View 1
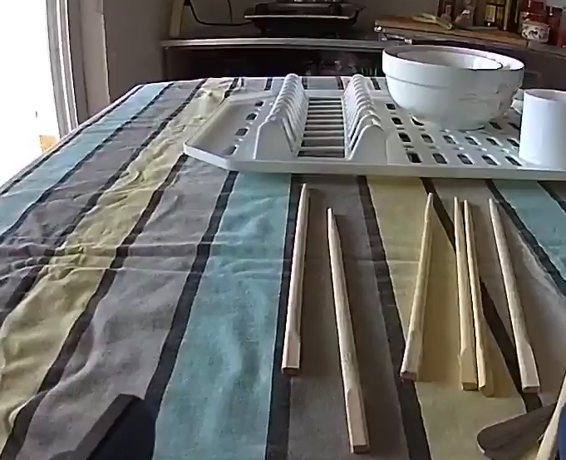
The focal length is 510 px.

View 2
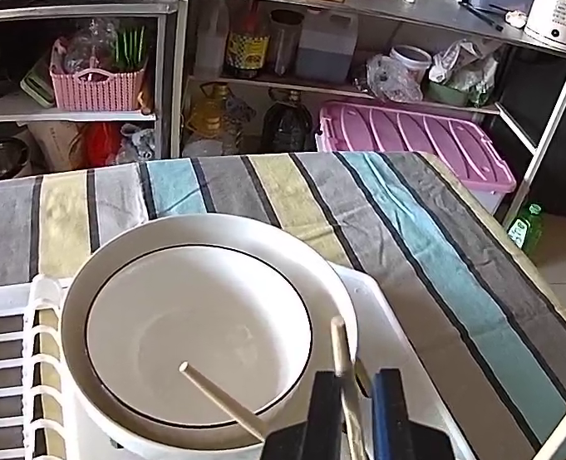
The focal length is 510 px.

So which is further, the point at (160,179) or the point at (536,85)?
point at (536,85)
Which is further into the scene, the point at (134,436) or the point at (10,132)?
point at (10,132)
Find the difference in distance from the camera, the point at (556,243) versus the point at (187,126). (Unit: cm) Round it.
31
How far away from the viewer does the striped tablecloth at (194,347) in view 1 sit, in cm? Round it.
22
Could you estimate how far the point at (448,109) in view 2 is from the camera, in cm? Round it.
150
